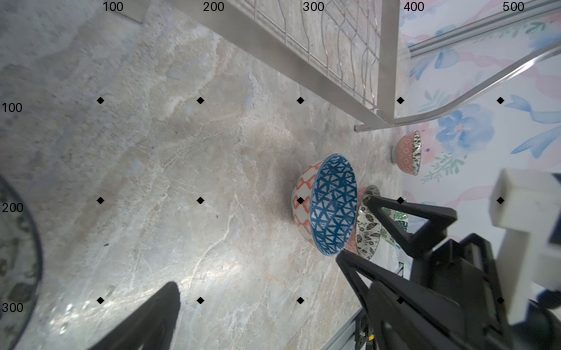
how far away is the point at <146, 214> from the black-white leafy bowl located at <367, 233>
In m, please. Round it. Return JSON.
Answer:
{"value_m": 0.35}
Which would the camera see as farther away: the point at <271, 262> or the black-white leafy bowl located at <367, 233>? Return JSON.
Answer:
{"value": "black-white leafy bowl located at <367, 233>"}
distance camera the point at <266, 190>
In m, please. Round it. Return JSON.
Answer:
{"value_m": 0.24}
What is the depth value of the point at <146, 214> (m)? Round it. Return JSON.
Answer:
{"value_m": 0.15}
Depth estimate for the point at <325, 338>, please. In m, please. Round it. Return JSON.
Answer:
{"value_m": 0.35}
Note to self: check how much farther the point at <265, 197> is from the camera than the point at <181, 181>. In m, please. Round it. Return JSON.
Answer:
{"value_m": 0.07}
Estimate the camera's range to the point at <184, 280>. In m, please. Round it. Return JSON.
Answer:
{"value_m": 0.17}
